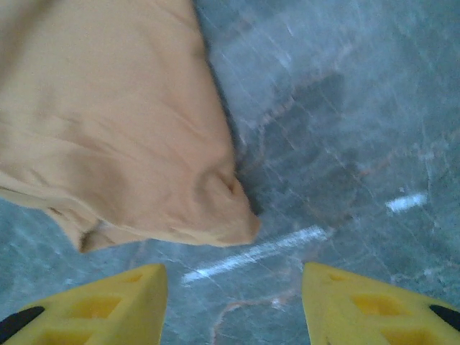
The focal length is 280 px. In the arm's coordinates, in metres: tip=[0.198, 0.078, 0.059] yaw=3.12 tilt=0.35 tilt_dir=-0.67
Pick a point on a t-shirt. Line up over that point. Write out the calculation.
T-shirt: at (107, 122)
Where the gripper would land: (260, 219)
Error right in the picture ≈ -0.081 m
Error up in the picture ≈ 0.045 m
Picture right, in the arm's axes = (cos(yaw), sin(yaw)) = (cos(3.12), sin(3.12)) = (-1.000, 0.022)
Picture up, in the arm's axes = (-sin(yaw), cos(yaw)) = (-0.022, -1.000)
Move = error right · picture right + error up · picture up = -0.081 · (-1.000, 0.022) + 0.045 · (-0.022, -1.000) = (0.080, -0.047) m
New position = tip + move = (0.198, 0.078) + (0.080, -0.047) = (0.278, 0.031) m
Distance to move = √(0.080² + (-0.047)²) = 0.093 m
Lined up before the move (within 0.02 m)? 0.093 ≥ 0.02, so no
